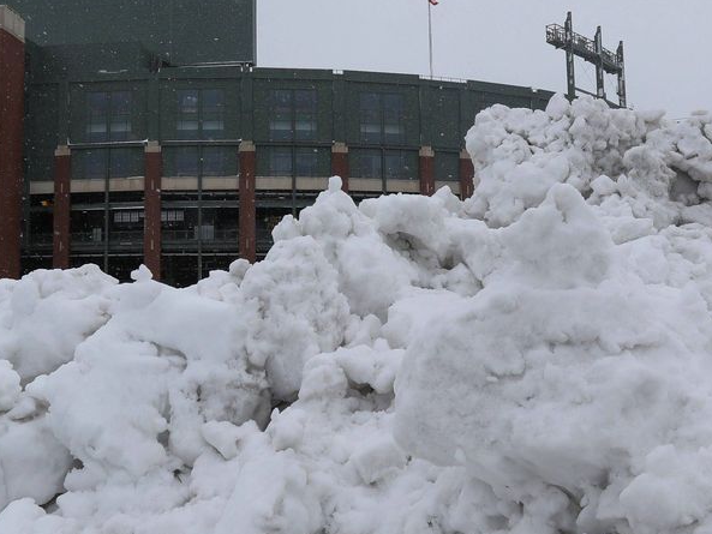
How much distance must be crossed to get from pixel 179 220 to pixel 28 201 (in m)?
7.56

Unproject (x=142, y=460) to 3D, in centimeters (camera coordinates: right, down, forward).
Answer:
(-143, 129, 526)

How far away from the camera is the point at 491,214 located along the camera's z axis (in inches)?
357

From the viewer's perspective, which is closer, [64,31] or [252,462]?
[252,462]

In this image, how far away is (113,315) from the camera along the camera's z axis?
654 cm

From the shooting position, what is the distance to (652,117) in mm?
10211

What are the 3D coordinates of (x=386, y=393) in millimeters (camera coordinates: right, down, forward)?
(195, 866, 5607)

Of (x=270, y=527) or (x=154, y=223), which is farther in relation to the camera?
(x=154, y=223)

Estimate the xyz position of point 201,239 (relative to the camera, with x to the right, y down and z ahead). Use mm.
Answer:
(-7340, -1307, 37452)

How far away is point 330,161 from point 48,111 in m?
14.0

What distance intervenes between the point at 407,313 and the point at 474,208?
3356mm

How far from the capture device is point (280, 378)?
6068mm

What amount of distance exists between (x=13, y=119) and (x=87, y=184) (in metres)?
4.67

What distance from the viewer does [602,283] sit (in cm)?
439

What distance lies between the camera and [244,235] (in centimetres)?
3741

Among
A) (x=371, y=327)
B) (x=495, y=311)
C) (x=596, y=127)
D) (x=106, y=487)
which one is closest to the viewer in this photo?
(x=495, y=311)

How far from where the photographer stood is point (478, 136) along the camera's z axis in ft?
35.7

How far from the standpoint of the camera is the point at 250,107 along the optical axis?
38.5 meters

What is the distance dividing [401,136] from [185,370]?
117 feet

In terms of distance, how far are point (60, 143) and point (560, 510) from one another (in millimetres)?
37624

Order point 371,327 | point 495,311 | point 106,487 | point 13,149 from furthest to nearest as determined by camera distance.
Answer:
point 13,149, point 371,327, point 106,487, point 495,311

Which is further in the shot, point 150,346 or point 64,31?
point 64,31

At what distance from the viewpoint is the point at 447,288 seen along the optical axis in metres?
7.65
